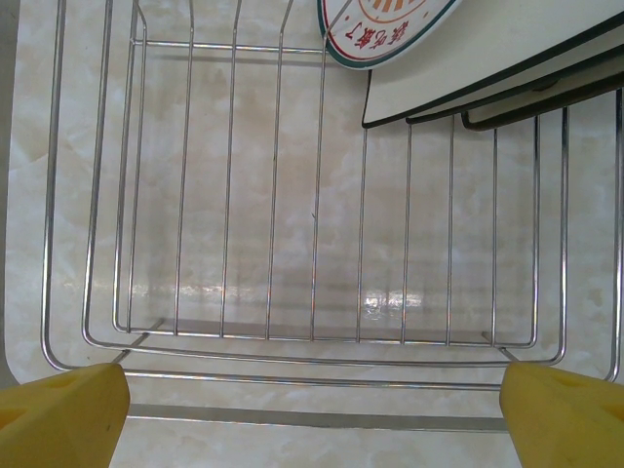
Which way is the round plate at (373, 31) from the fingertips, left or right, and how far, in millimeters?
Best guess: 37 millimeters right.
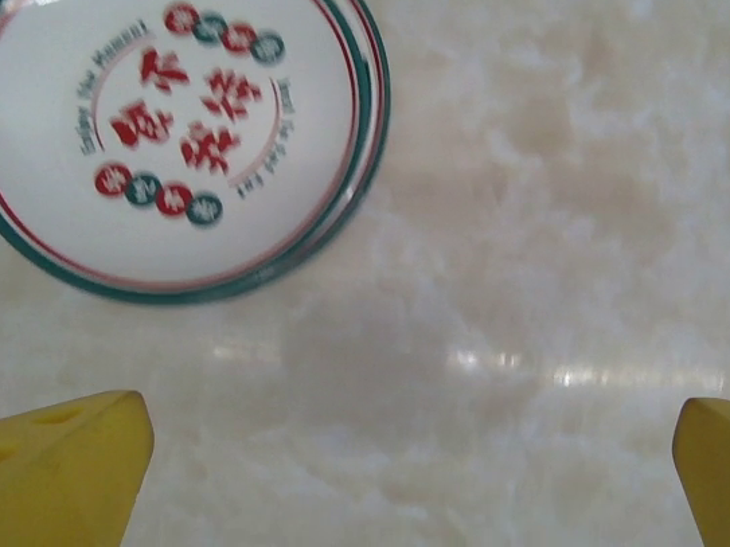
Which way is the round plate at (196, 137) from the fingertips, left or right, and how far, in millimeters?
Best guess: 102 millimeters left.
